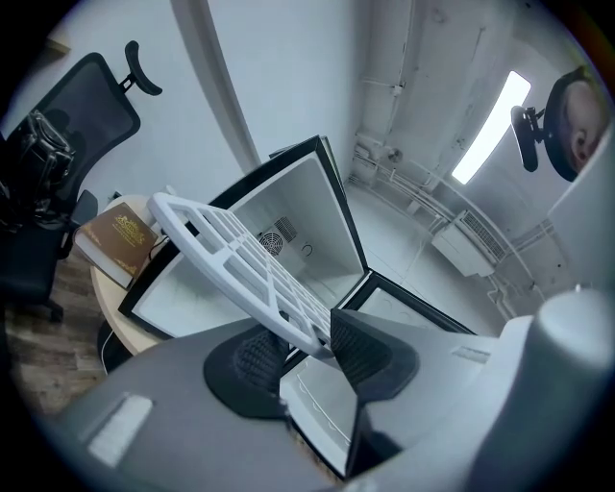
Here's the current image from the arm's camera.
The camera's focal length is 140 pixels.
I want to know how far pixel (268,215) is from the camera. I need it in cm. It's 42.0cm away.
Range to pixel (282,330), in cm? Close to 7.8cm.
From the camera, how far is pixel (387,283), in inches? The depth is 14.4in.
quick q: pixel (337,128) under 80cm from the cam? no
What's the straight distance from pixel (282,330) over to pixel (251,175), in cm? ~19.4cm
